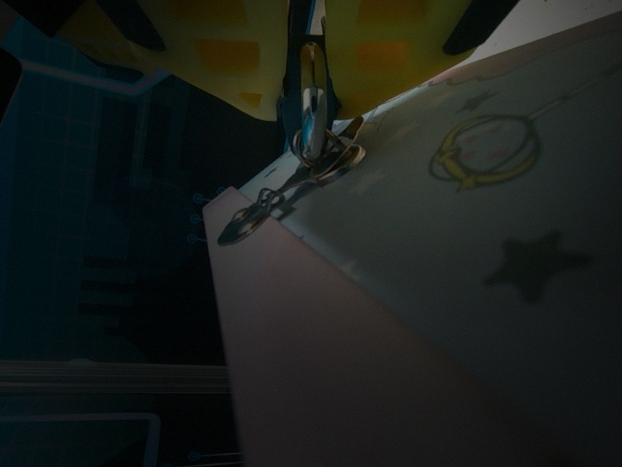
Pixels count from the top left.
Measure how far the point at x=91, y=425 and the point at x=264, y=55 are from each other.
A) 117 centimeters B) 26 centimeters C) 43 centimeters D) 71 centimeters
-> D
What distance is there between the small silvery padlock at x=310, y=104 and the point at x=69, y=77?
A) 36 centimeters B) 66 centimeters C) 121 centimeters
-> B
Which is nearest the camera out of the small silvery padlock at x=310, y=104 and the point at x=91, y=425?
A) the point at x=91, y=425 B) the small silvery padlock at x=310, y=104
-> B
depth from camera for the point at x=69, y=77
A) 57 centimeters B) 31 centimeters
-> A
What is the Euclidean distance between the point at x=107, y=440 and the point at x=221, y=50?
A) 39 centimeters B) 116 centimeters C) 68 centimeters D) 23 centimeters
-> C
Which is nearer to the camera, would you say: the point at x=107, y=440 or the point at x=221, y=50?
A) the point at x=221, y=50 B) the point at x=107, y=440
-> A
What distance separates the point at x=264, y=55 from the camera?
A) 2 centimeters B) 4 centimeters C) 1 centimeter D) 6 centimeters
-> D
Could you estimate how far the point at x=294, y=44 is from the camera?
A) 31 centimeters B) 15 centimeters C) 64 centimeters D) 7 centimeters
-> D
